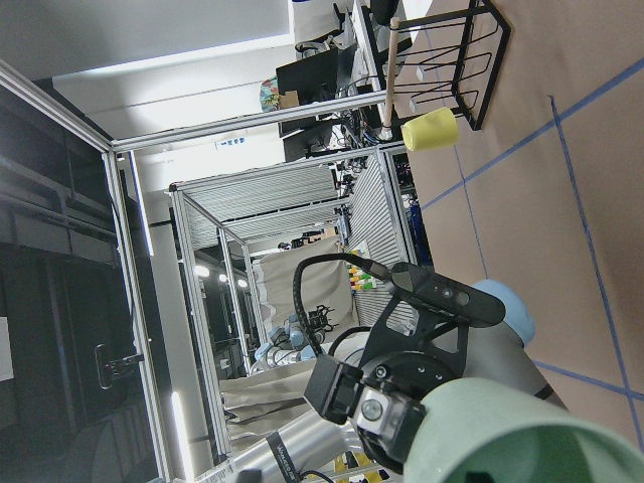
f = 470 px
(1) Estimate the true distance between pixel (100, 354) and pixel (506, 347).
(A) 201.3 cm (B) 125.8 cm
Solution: B
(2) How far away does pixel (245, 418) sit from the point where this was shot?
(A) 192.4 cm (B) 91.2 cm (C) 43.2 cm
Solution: A
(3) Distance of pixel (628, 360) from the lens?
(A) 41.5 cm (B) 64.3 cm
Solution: B
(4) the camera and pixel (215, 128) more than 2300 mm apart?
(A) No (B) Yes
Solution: A
